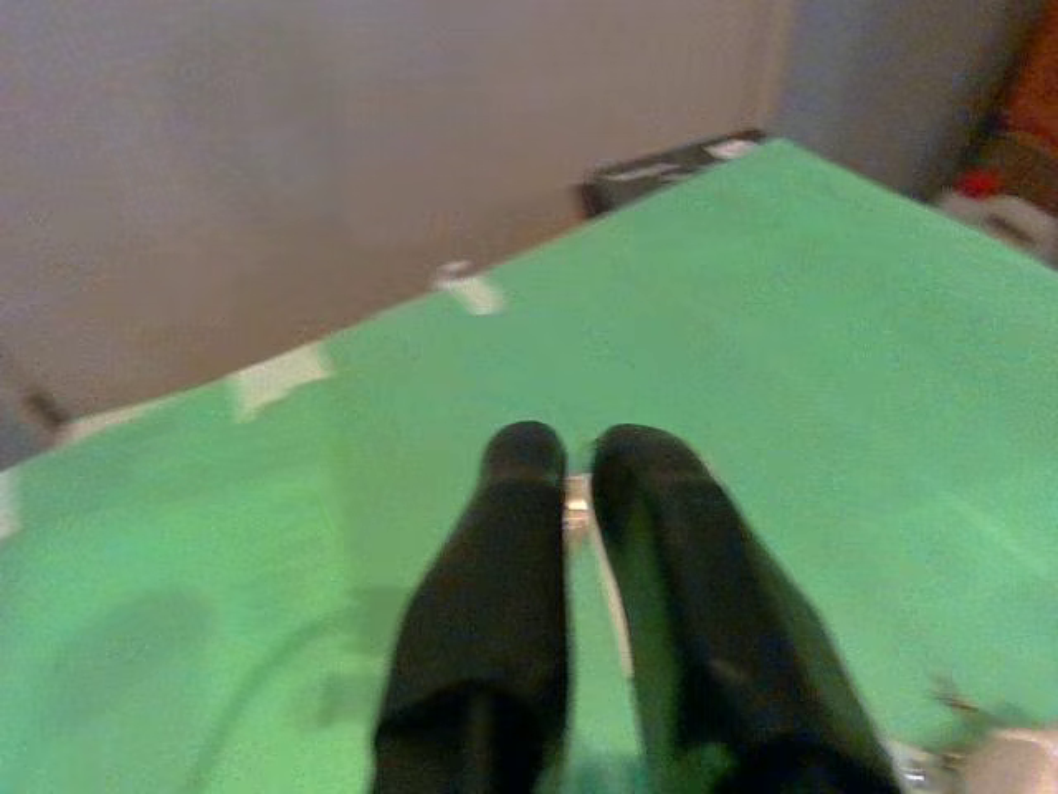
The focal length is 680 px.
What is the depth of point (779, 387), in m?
0.299
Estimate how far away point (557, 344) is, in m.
0.329
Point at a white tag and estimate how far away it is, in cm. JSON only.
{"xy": [262, 384], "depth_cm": 32.9}
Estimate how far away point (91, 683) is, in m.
0.239
